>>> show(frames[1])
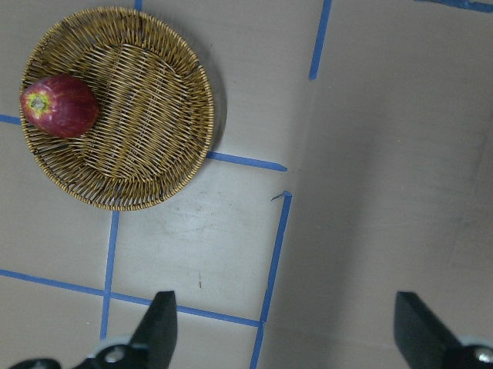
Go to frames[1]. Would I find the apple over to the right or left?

Left.

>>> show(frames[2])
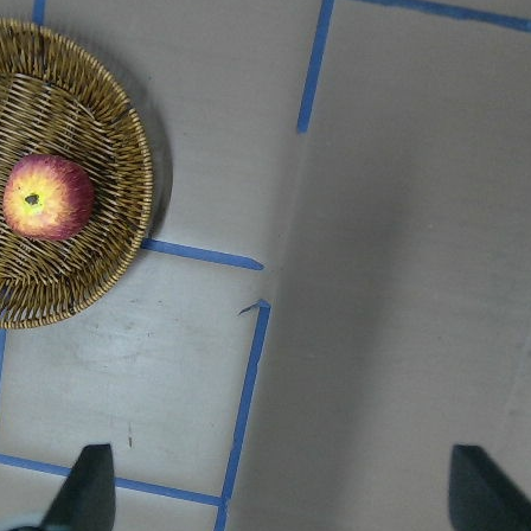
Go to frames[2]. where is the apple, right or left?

Left.

